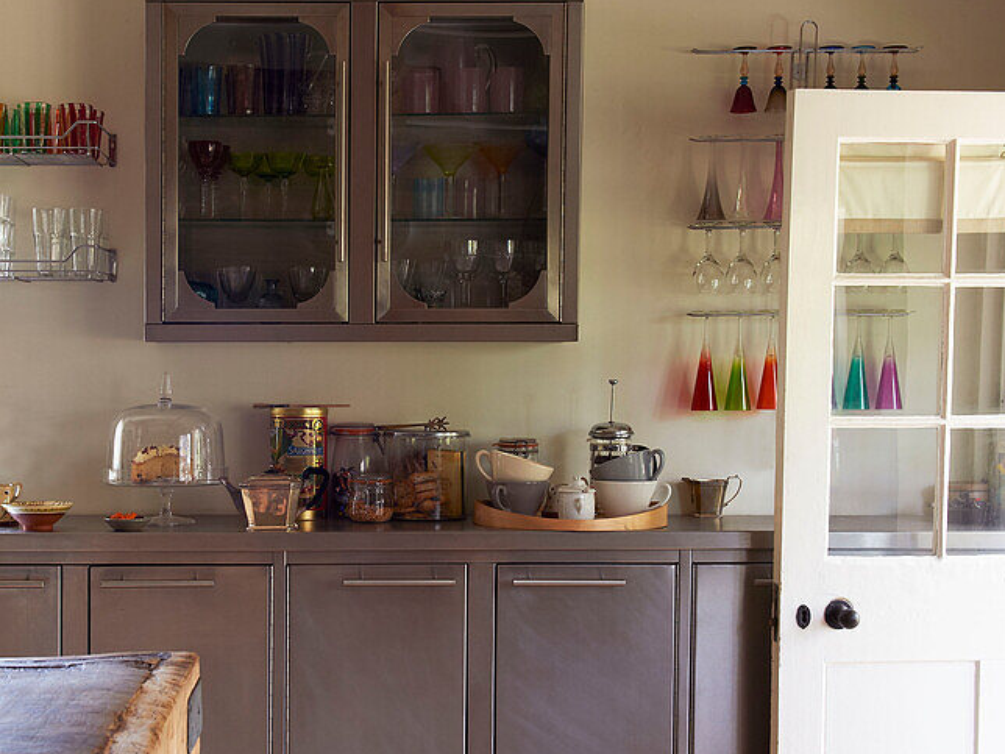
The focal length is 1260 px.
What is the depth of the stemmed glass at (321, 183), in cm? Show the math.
Edges: (318, 154), (318, 220)
Real size ≈ 16.8 cm
Size in pixels = 220 - 154 = 66 px
Depth = focal length × real size / size in pixels = 1260 × 16.8 / 66 = 320.7 cm
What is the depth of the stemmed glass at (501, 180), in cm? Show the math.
Edges: (499, 141), (505, 218)
Real size ≈ 19.8 cm
Size in pixels = √((505 - 499)² + (218 - 141)²) = 77 px
Depth = focal length × real size / size in pixels = 1260 × 19.8 / 77 = 324.0 cm
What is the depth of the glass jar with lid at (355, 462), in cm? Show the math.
Edges: (353, 424), (355, 518)
Real size ≈ 25.7 cm
Size in pixels = √((355 - 353)² + (518 - 424)²) = 94 px
Depth = focal length × real size / size in pixels = 1260 × 25.7 / 94 = 344.5 cm
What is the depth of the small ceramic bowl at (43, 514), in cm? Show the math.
Edges: (5, 507), (71, 508)
Real size ≈ 16.4 cm
Size in pixels = √((71 - 5)² + (508 - 507)²) = 66 px
Depth = focal length × real size / size in pixels = 1260 × 16.4 / 66 = 313.1 cm
